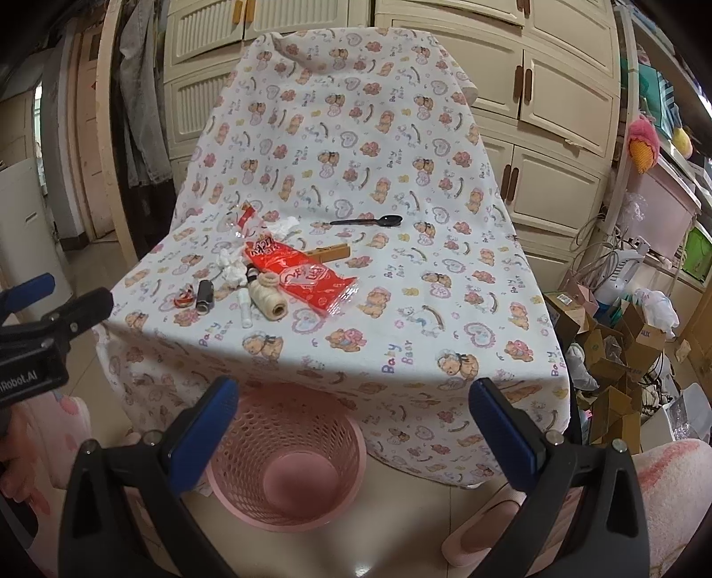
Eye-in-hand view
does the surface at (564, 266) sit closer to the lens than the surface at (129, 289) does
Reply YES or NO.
NO
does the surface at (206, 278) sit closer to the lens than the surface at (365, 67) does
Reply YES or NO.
YES
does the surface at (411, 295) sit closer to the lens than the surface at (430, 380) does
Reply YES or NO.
NO
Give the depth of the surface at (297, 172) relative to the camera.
0.432m.
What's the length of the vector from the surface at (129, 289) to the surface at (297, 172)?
About 0.330m.
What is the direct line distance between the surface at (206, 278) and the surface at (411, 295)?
They're about 0.244m apart.
